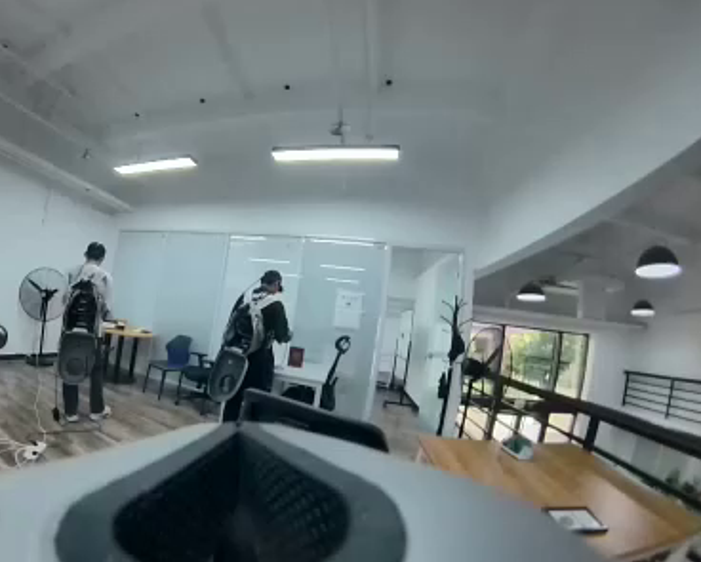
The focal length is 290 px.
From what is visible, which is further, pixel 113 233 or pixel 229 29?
pixel 113 233

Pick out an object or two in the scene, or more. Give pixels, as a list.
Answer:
- chair (307, 420)
- desk (587, 500)

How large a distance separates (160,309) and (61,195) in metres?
2.297

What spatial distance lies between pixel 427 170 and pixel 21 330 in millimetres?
5794

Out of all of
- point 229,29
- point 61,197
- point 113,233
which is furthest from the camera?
point 113,233

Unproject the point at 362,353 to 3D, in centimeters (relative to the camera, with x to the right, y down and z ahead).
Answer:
(16.6, 84.4, 344.2)

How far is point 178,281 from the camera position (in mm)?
3494

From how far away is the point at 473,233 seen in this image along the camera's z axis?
3.695m

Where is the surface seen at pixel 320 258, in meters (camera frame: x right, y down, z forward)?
(-0.356, -0.284, 3.603)

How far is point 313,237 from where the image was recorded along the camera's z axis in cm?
363.2

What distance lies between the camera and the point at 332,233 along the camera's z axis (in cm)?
366.2

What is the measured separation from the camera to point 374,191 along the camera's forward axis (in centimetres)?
375.5

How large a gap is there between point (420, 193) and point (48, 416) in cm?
468.9

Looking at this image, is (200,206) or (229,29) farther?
(200,206)

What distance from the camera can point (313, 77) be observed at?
101.45 inches

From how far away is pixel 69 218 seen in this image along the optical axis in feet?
9.017

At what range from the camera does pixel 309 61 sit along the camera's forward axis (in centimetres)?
239.1

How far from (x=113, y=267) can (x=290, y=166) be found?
126.52 inches
